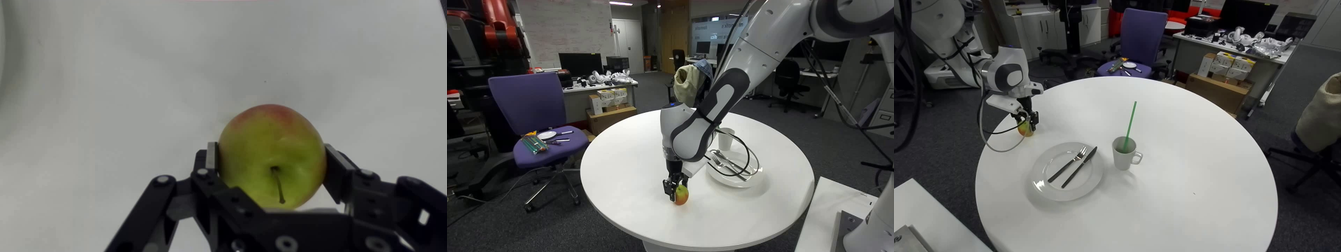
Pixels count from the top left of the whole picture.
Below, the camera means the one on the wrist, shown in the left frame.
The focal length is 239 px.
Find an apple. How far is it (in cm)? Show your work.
Location: (268, 140)
Opposite edges: (226, 126), (320, 186)
Apparent span = sqrt((320 - 226)^2 + (186 - 126)^2) = 112 px
Physical span ≈ 6.7 cm
Distance from the camera = focal length * physical span / apparent span = 239 * 6.7 / 112 = 14.3 cm
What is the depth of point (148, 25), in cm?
17.3
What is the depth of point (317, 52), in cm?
18.3
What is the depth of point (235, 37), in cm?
17.8
